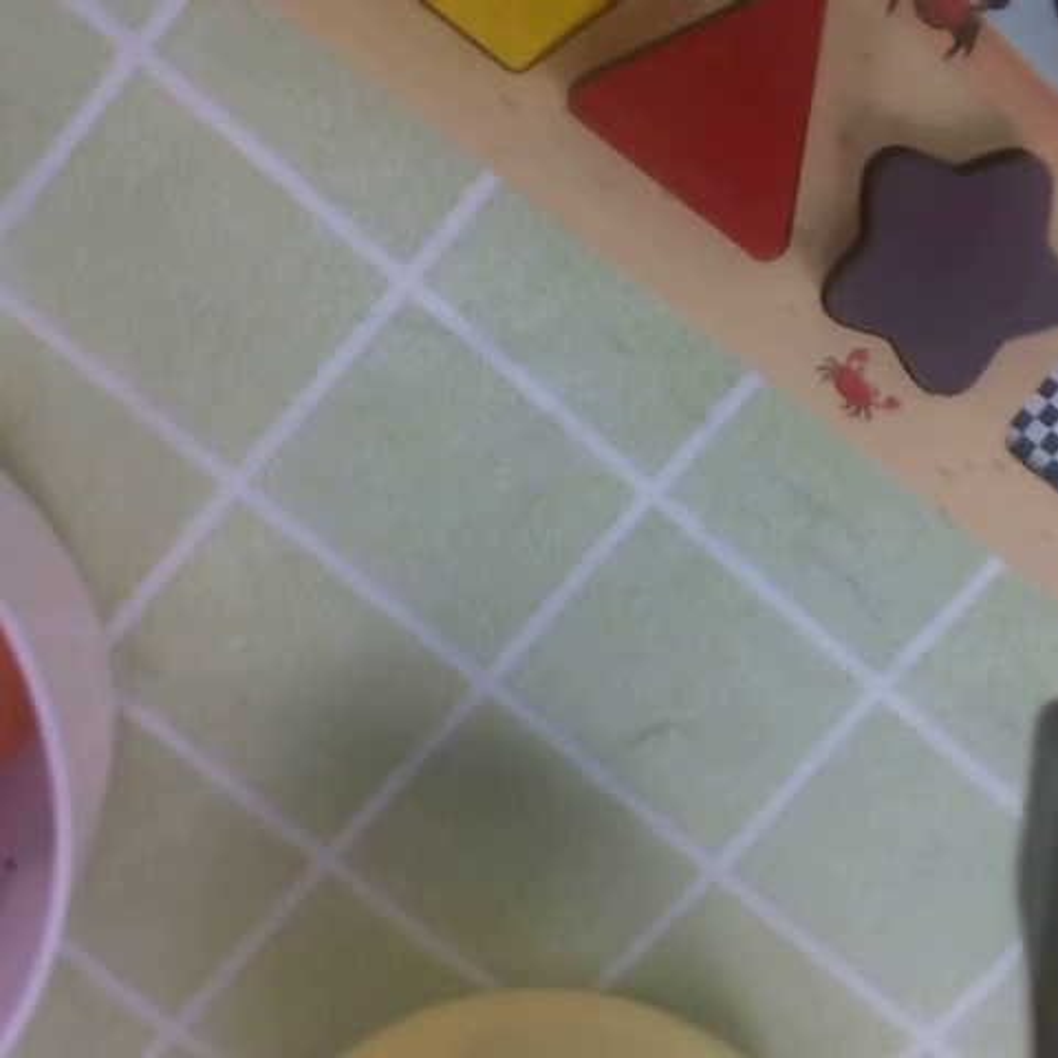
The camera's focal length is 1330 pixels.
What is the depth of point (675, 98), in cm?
19.8
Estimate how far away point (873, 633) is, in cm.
22.0
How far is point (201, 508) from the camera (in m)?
0.214
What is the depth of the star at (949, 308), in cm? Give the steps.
True span: about 3.5 cm
Edges: (948, 395), (952, 164)
Span in the image = sqrt((952 - 948)^2 + (395 - 164)^2) = 231 px
Depth = focal length * true span / span in the image = 1330 * 3.5 / 231 = 20.2 cm
